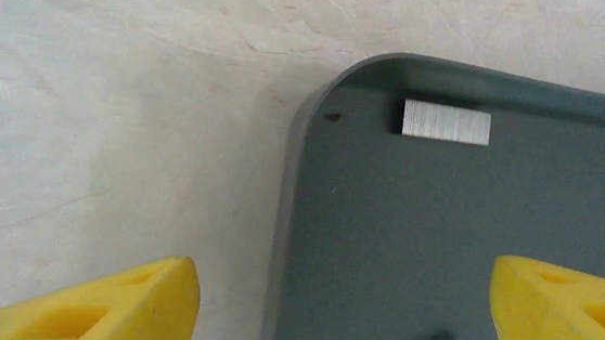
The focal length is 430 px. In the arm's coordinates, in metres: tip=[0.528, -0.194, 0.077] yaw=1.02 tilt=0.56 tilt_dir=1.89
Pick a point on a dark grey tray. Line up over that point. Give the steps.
Dark grey tray: pixel (579, 184)
Where the gripper would land: (287, 223)
Offset right in the picture ≈ 0.127 m
Offset up in the picture ≈ 0.003 m
Picture right, in the arm's axes = (cos(yaw), sin(yaw)) = (cos(1.02), sin(1.02)) = (0.523, 0.852)
Picture up, in the arm's axes = (-sin(yaw), cos(yaw)) = (-0.852, 0.523)
Move = offset right × picture right + offset up × picture up = 0.127 × (0.523, 0.852) + 0.003 × (-0.852, 0.523) = (0.064, 0.110) m
Target = tip + move = (0.528, -0.194) + (0.064, 0.110) = (0.592, -0.084) m
Length of the move = √(0.064² + 0.110²) = 0.127 m
Lined up already (within 0.02 m)? 0.127 ≥ 0.02, so no
